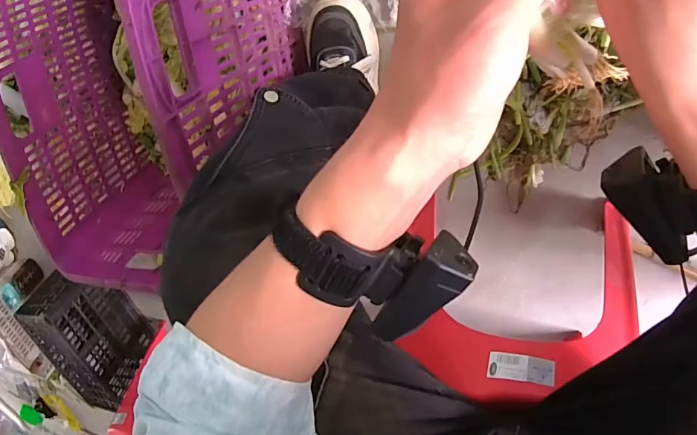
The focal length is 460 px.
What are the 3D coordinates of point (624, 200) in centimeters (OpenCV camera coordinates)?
(14.9, -1.0, 21.6)

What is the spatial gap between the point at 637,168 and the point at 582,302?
77.4 centimetres

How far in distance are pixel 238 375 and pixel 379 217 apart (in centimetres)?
12.2

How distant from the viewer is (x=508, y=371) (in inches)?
17.64

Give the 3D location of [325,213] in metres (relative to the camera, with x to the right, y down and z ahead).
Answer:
(-0.011, -0.002, 0.218)

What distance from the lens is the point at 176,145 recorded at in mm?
482

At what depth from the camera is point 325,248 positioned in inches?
8.71

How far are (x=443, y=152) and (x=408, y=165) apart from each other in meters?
0.02

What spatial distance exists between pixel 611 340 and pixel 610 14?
1.532ft

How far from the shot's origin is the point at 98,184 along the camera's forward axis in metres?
0.81

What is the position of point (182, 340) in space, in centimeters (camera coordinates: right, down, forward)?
(-10.2, 7.2, 25.6)

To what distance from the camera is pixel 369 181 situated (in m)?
0.20

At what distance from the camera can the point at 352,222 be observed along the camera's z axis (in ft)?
0.71

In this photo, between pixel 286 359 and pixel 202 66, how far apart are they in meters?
0.40

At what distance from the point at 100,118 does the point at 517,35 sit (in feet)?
2.88

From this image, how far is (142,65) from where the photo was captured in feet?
1.36

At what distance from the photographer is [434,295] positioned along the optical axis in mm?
240

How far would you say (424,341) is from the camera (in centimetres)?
49.7
